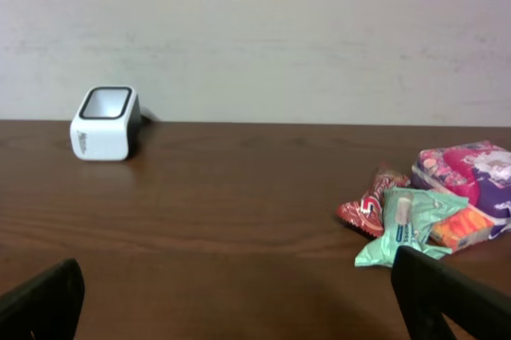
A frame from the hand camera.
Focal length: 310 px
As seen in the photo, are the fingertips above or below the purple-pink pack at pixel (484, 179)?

below

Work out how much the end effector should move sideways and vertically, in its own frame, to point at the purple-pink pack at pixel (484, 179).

right 28.1 centimeters, down 8.0 centimeters

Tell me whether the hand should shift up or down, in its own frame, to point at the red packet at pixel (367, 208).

down

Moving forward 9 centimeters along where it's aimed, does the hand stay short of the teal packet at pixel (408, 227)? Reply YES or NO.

YES

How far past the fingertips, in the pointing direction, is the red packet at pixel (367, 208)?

20.6 centimeters

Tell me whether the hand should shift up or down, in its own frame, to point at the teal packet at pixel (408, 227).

down

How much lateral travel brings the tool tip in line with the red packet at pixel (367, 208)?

right 14.4 centimeters

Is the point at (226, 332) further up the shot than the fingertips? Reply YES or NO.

NO

